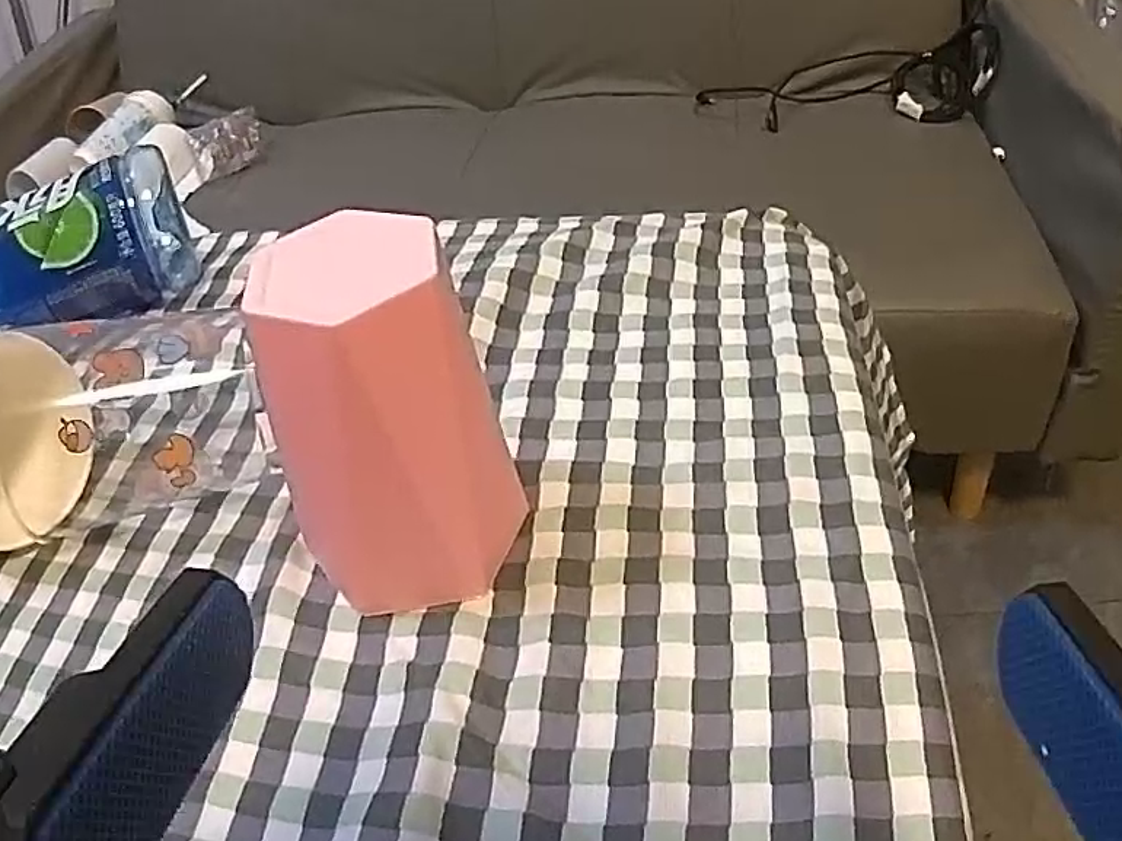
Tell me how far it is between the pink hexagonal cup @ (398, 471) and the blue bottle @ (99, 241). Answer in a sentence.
From the pink hexagonal cup @ (398, 471) to the blue bottle @ (99, 241) it is 225 millimeters.
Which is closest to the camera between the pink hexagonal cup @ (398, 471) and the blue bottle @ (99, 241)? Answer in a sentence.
Looking at the pink hexagonal cup @ (398, 471) and the blue bottle @ (99, 241), what sits nearer the lens is the pink hexagonal cup.
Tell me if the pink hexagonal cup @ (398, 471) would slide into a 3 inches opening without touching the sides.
Yes.
